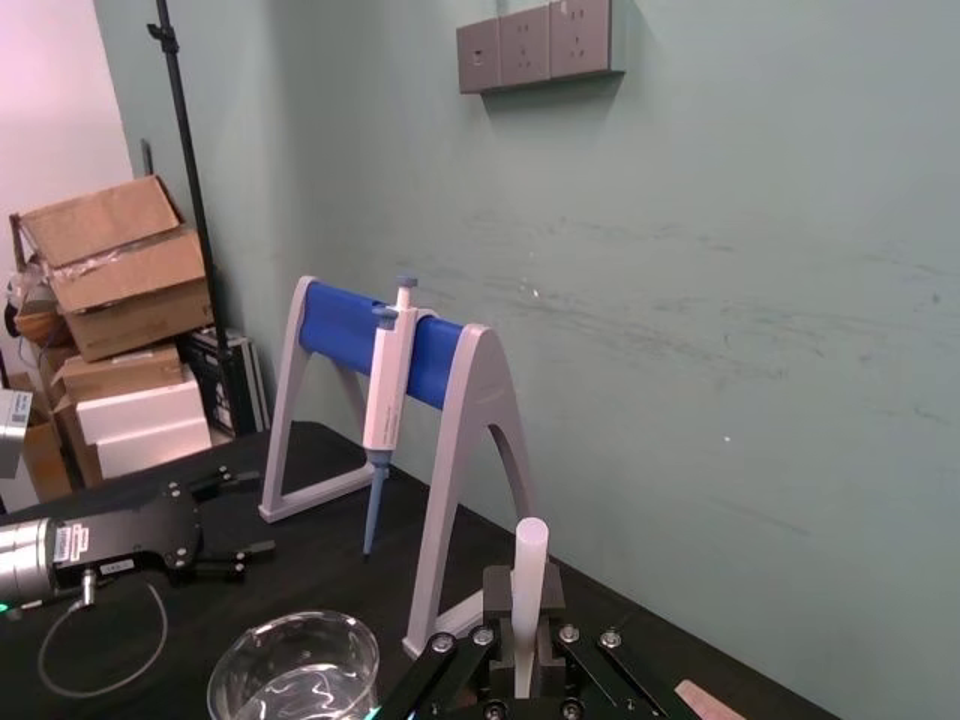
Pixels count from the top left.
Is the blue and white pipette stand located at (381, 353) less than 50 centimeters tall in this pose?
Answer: Yes.
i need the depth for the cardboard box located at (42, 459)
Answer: 196.3 centimeters.
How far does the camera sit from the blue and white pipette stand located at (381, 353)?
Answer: 48.0 centimeters.
